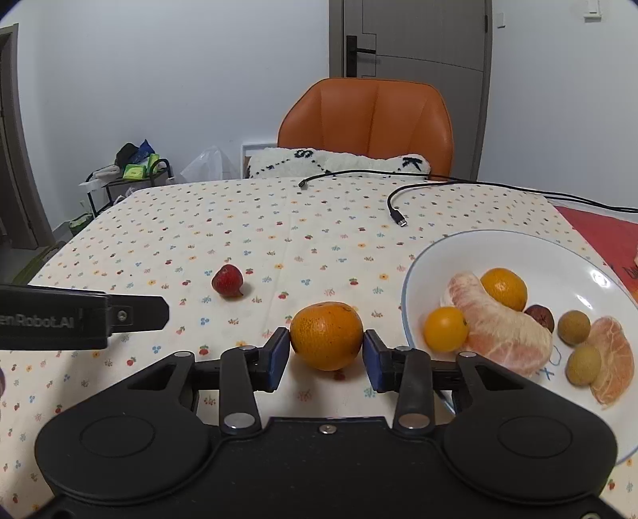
[request] Could you estimate how far the white plate is from the camera? (in millimeters)
[reply] 195 millimetres, roughly.
[request] How much is the width of the red fruit at 227,282? (in millimeters)
[reply] Just about 24 millimetres.
[request] please estimate depth for the red fruit at 227,282
(in millimeters)
[reply] Around 211 millimetres.
[request] So how far is the white plate at 561,282 from the red fruit at 227,282? (in millimeters)
[reply] It's about 273 millimetres.
